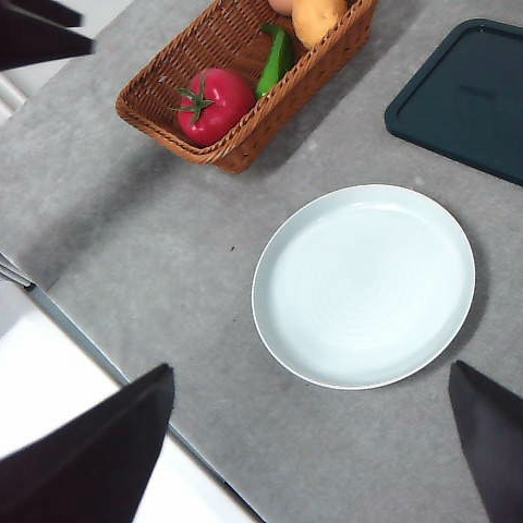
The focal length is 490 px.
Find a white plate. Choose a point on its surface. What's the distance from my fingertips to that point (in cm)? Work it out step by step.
Where the fingertips would meet: at (315, 378), depth ≈ 12.3 cm
White plate: at (365, 287), depth ≈ 40.8 cm
Forward = object depth - fingertip depth = 40.8 - 12.3 = 28.5 cm
Right of the fingertips ≈ 4.4 cm
Down from the fingertips ≈ -0.7 cm
Straight-line distance = √(forward² + right² + down²) = √(28.5² + 4.4² + (-0.7)²) = 28.8 cm
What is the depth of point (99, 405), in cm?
9.8
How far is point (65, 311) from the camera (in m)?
0.505
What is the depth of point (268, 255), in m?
0.441
